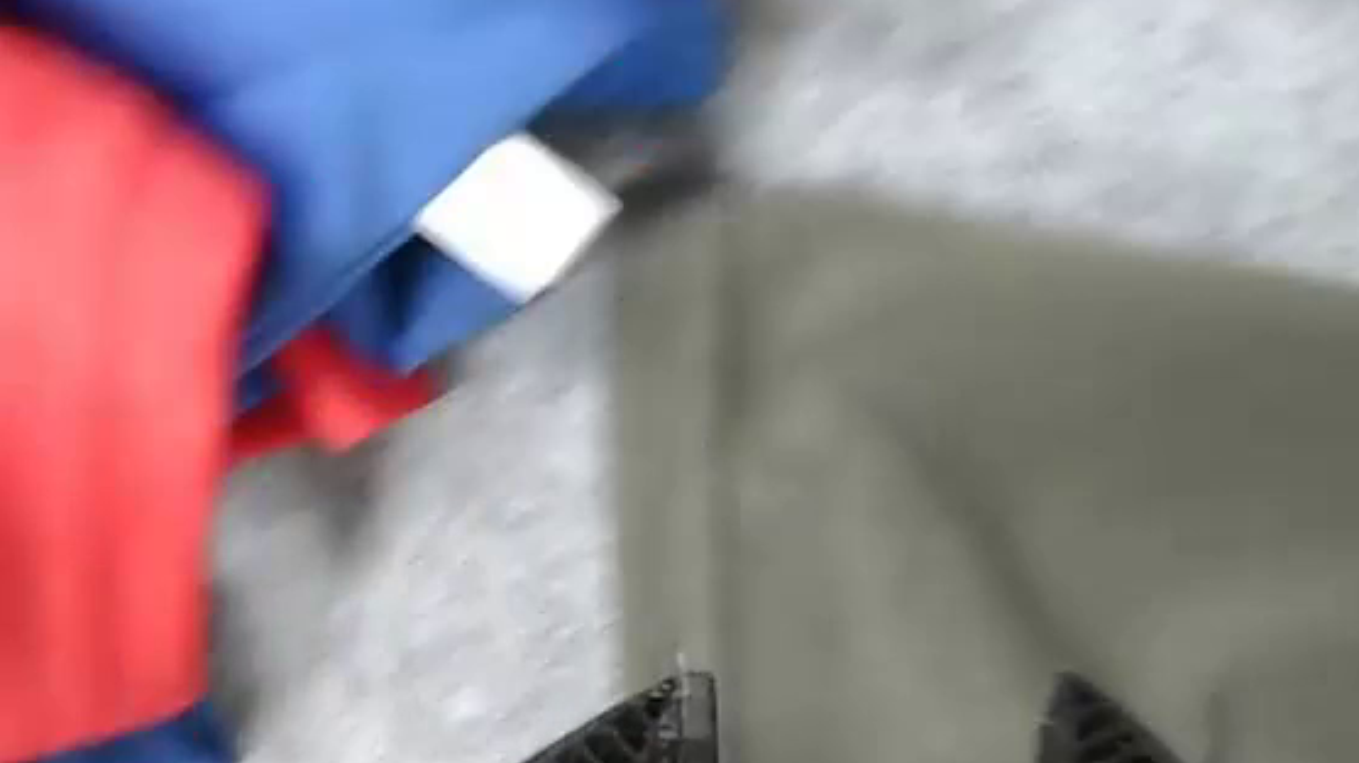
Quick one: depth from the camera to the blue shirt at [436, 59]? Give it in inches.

4.7 in

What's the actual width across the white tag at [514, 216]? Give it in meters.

0.016 m

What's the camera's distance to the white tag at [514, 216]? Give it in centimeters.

12.9 cm

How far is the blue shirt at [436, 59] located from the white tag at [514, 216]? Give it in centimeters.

1.8 cm

